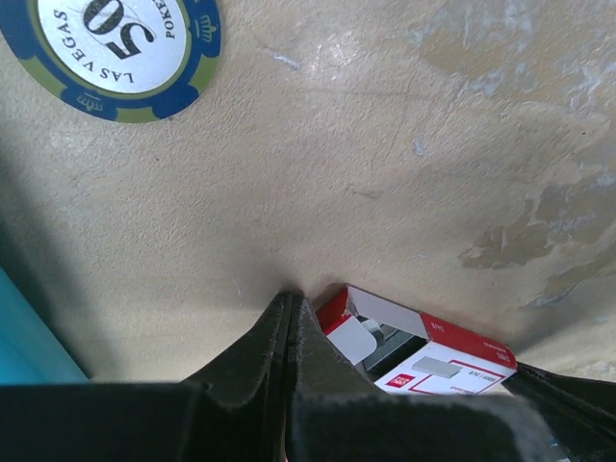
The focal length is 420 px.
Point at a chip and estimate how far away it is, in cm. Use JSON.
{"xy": [122, 55], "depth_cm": 8.2}
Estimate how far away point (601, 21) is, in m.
0.098
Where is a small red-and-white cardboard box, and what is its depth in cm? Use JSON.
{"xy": [462, 363], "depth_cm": 17.6}
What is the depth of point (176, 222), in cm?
11.7
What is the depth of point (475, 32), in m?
0.094
